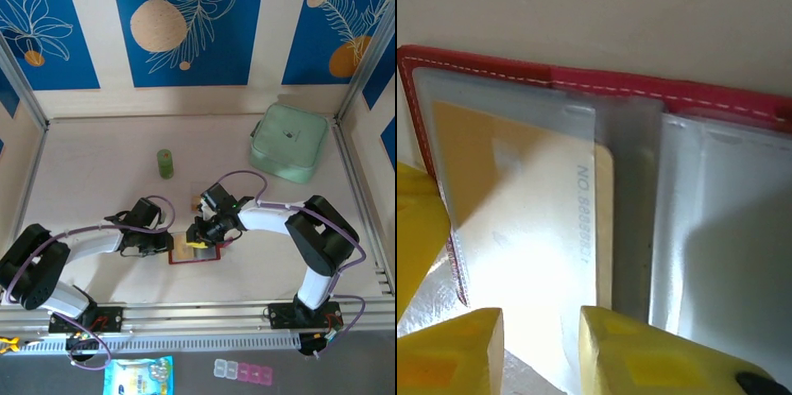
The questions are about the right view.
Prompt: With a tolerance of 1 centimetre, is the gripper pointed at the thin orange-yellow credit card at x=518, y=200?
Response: no

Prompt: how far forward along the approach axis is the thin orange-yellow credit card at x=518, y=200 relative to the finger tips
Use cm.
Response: 2.4 centimetres

